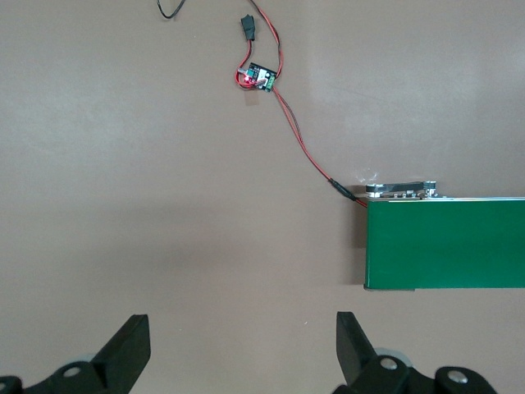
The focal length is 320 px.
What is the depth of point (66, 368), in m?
0.10
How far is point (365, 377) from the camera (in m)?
0.10
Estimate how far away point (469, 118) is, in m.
0.55
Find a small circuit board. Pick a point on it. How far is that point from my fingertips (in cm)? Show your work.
Where the fingertips would meet: pixel (245, 320), depth ≈ 16.4 cm
Small circuit board: pixel (261, 75), depth ≈ 53.7 cm
Forward = object depth − fingertip depth = 53.7 − 16.4 = 37.3 cm
Right of the fingertips ≈ 0.4 cm
Down from the fingertips ≈ -27.3 cm
Total distance = √(forward² + right² + down²) = √(37.3² + 0.4² + (-27.3)²) = 46.2 cm
